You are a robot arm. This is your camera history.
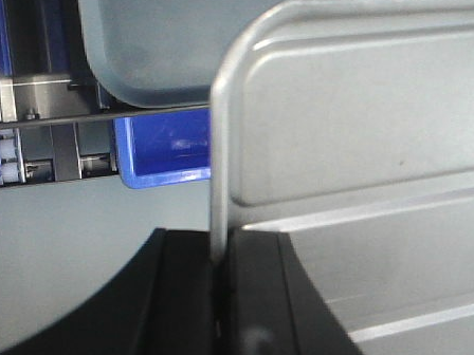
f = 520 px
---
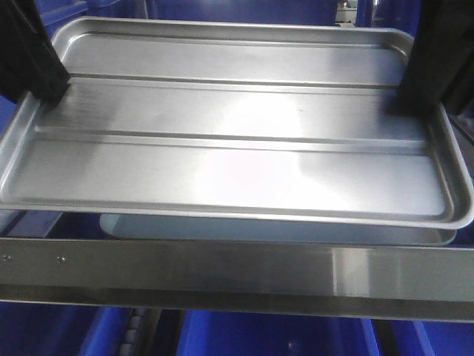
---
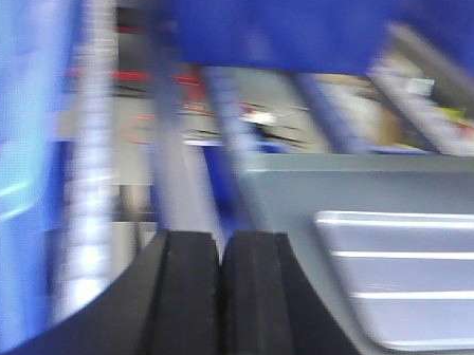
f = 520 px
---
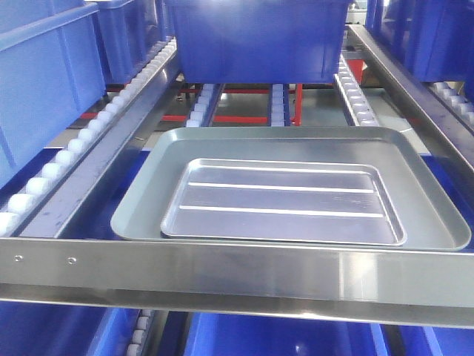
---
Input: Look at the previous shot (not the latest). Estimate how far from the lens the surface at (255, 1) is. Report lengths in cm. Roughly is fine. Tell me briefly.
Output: Maybe 69 cm.
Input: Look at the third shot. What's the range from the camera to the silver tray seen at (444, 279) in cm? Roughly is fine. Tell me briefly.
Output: Approximately 44 cm.
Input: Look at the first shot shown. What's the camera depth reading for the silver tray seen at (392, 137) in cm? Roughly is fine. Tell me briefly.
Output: Around 15 cm.
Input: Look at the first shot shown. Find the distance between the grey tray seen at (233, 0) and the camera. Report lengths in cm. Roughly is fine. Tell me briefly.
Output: I'd estimate 29 cm.
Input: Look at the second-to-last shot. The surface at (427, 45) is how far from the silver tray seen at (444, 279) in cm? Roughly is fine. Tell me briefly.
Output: Just about 58 cm.
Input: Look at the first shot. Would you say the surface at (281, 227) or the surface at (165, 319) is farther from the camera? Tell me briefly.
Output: It would be the surface at (281, 227).
